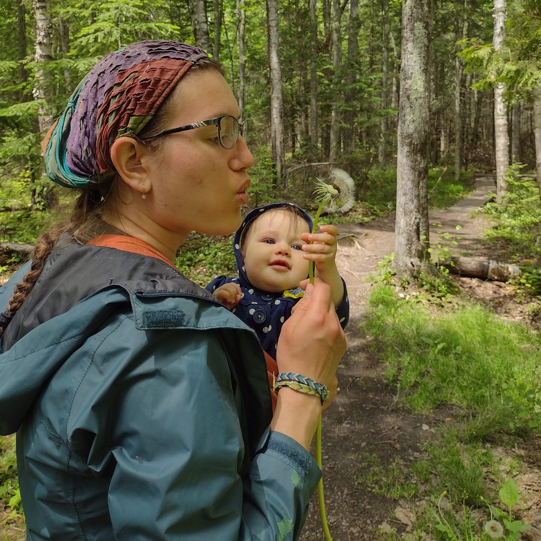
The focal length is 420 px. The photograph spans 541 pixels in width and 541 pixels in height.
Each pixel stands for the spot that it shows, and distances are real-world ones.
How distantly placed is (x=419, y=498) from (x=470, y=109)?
1271 inches

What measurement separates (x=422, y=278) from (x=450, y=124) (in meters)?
30.9

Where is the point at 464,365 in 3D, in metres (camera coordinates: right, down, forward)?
(2.17, 1.07, 4.67)

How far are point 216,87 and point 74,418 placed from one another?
3.16ft

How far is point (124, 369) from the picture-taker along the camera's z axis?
87cm

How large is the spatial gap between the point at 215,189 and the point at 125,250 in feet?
1.06

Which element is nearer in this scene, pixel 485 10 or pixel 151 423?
pixel 151 423

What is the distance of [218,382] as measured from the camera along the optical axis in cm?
94

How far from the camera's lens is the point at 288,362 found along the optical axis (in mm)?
1197

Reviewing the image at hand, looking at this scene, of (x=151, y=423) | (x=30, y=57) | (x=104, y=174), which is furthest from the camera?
(x=30, y=57)

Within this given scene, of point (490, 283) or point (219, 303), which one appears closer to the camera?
point (219, 303)

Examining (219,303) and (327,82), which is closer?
(219,303)

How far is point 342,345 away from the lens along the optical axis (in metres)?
1.29

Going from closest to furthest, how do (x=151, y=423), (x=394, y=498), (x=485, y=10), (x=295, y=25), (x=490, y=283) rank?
(x=151, y=423), (x=394, y=498), (x=490, y=283), (x=295, y=25), (x=485, y=10)

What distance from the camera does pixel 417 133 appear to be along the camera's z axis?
21.7ft

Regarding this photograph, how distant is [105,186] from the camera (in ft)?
4.58

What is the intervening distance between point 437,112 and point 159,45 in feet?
103

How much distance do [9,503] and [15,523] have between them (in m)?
0.17

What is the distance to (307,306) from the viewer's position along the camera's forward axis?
1.29 m

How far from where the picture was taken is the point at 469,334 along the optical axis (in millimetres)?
5289

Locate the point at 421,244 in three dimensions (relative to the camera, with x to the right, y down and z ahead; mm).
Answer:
(2505, -426, 6926)

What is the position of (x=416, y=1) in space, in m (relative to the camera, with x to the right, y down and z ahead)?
(2.22, -4.11, 6.38)

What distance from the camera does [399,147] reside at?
22.3ft
